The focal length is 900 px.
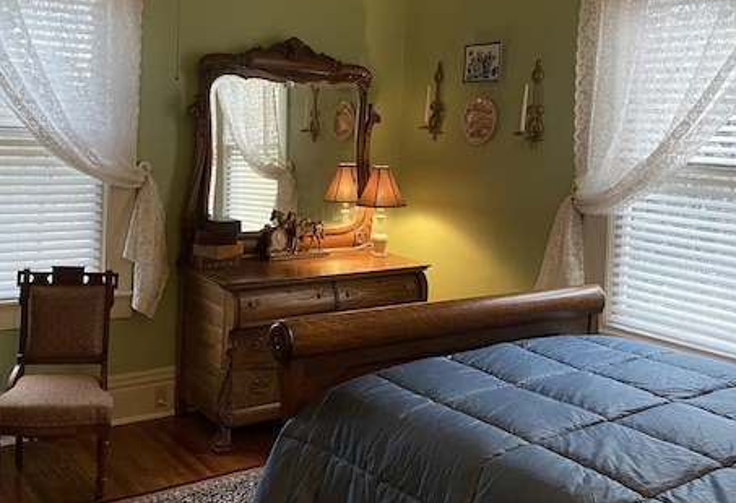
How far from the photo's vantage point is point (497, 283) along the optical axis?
182 inches

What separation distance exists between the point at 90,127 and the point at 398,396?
7.10 feet

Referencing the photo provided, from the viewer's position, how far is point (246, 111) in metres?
4.45

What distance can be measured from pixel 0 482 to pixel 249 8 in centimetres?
247

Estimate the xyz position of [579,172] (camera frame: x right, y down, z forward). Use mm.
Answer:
(972, -363, 4122)

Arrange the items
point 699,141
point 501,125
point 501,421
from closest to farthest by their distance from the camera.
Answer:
1. point 501,421
2. point 699,141
3. point 501,125

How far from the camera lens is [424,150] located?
502 centimetres

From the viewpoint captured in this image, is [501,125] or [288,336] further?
[501,125]

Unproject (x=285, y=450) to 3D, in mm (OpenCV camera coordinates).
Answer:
(-241, 579, 2626)

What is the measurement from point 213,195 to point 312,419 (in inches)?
79.9

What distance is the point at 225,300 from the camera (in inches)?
160

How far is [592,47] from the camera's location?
4036 millimetres

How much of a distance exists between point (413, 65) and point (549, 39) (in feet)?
3.28

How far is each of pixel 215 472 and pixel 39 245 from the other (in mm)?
1294

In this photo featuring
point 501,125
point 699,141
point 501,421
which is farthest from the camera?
point 501,125

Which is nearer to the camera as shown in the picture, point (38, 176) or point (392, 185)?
point (38, 176)

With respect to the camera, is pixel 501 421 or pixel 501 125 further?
pixel 501 125

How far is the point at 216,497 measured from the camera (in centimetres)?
359

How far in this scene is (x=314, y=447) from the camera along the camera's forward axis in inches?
101

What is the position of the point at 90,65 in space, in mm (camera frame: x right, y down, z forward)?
(-1232, -825, 3944)

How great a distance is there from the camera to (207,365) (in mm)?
4251

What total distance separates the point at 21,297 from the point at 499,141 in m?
2.39

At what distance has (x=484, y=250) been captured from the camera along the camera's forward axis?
4.69 meters
